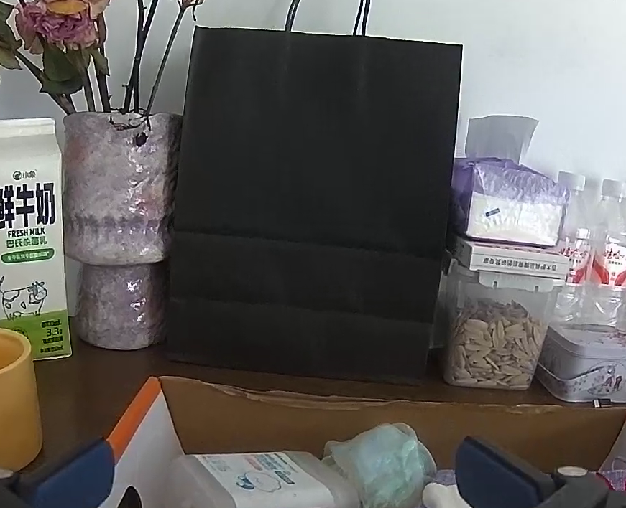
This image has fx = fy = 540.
Checking: how far is the seed jar @ (494,344) from my camera right now? Roughly is fine. Say it as you would aloud.
fifty centimetres
dist the tin @ (588,365) to the open cardboard box @ (361,412)? Roughly is fine. Say it as you would aloud.
thirty centimetres
Who's farther from the camera here, the black paper bag @ (311,204) or the open cardboard box @ (361,412)?
the black paper bag
What's the range from the camera to the surface at (487,164)? Roughly is fine. Say it as you would aloud.
forty-five centimetres
Work out how far the tin @ (588,365) is from the camera's viewpoint. Roughly is fine. Say it as you would aloud.
forty-eight centimetres
Compare the depth of the milk carton @ (27,240) and the surface at (369,444). Which is farther?
the milk carton @ (27,240)
Give the depth of the surface at (166,97) relative to the camera. Roughly is fine. Say it as you would aloud.
fifty-five centimetres
What distance separates the surface at (151,162) from the camera? Roughly is fine. Say it as you would aloud.
forty-nine centimetres
